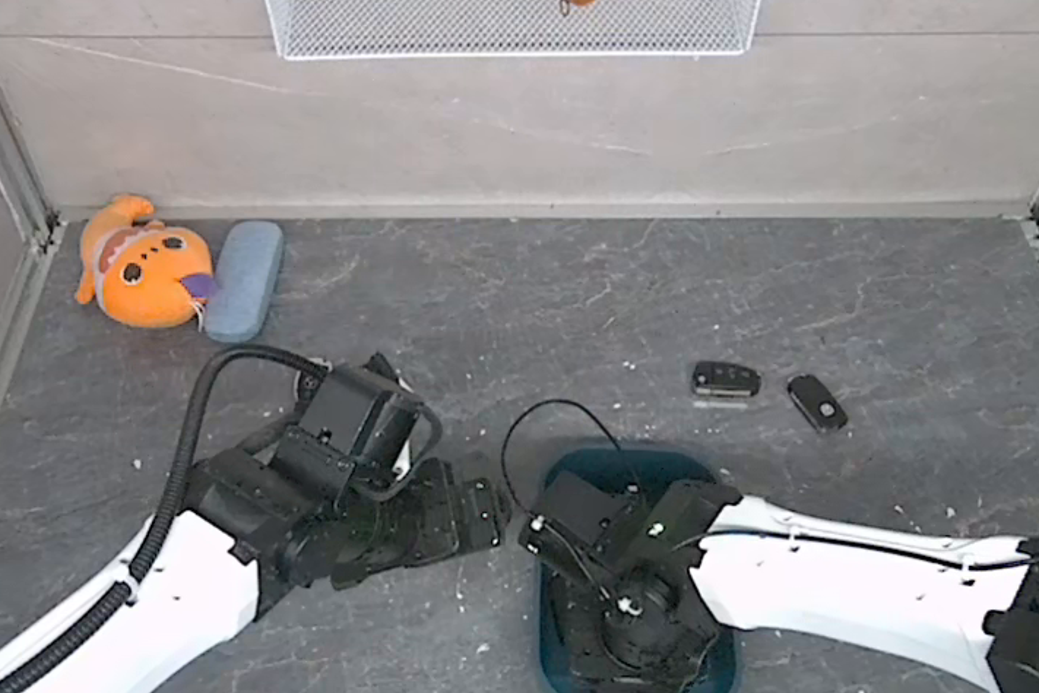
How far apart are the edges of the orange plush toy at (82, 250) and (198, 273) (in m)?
0.124
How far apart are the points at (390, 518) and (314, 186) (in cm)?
64.4
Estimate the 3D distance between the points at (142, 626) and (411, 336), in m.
0.639
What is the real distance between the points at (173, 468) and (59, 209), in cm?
42.2
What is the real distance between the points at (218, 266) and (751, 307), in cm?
57.3
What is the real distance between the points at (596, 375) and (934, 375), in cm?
34.6
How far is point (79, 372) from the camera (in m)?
1.105
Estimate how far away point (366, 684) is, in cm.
88.9
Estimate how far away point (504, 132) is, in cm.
118.5
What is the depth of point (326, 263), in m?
1.192
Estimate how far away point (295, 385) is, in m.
1.073
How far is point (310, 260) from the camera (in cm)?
119.9
